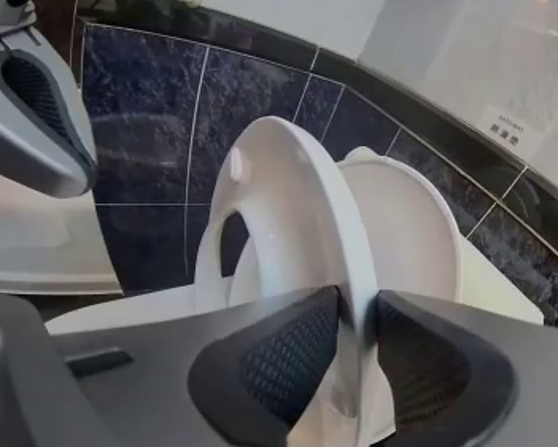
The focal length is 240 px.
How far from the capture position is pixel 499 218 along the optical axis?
0.253 m

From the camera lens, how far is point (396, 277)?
0.225 m

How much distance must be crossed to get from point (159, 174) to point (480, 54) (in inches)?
27.79

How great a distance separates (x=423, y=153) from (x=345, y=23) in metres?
0.352

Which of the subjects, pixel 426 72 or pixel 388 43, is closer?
pixel 426 72

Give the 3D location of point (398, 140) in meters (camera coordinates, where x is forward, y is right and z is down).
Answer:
(0.408, 0.228, -0.159)

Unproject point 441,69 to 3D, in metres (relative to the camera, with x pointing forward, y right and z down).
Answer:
(0.291, 0.267, -0.263)

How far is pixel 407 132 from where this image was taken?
15.09 inches

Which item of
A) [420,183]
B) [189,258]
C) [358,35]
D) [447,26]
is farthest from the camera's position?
[189,258]

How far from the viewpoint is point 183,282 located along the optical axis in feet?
3.077

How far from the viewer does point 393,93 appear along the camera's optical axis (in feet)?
1.298

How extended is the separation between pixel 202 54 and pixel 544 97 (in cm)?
58.3

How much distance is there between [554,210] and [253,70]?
588 millimetres

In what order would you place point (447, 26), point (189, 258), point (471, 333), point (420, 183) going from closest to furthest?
point (471, 333), point (420, 183), point (447, 26), point (189, 258)

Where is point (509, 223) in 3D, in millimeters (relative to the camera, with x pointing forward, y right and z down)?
(241, 317, 17)

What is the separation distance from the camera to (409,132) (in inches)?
14.95

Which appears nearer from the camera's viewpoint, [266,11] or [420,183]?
[420,183]

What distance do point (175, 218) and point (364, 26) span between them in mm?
704

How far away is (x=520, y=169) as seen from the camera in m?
0.211

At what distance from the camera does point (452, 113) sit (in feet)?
0.962

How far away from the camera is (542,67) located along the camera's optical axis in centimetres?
14.4

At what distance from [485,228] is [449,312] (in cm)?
31.8

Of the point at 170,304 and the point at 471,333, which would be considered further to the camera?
the point at 170,304
